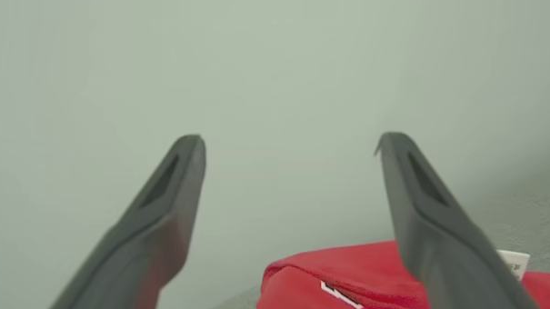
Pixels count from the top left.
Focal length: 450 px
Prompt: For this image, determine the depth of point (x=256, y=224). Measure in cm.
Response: 52.6

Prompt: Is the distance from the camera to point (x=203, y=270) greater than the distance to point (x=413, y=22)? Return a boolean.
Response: True

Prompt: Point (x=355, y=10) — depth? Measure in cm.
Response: 43.7

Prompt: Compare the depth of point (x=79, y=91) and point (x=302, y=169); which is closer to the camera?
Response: point (x=79, y=91)

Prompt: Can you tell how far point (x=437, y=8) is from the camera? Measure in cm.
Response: 45.1

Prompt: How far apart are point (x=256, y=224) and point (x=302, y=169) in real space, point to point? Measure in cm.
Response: 8.3

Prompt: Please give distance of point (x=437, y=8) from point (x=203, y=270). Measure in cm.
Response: 38.6

